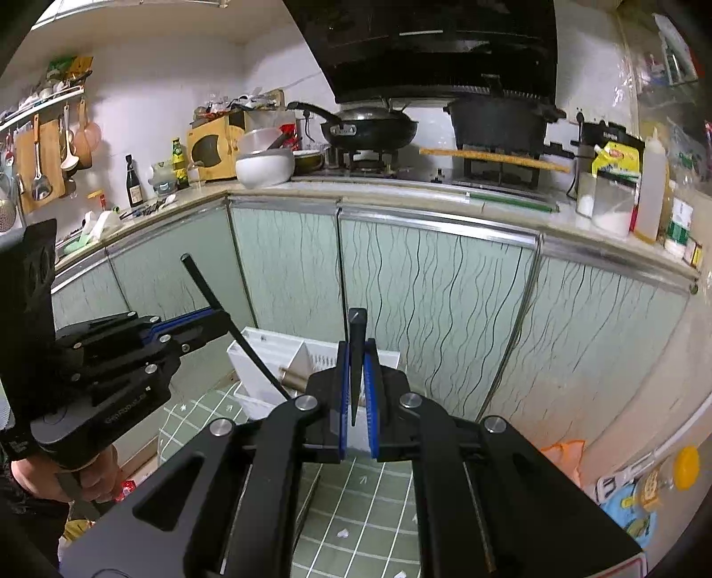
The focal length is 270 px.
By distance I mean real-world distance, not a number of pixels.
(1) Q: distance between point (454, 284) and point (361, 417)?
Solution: 362 millimetres
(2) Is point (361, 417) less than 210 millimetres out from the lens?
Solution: no
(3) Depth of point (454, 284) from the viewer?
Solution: 558 millimetres
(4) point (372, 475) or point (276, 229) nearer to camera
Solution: point (372, 475)
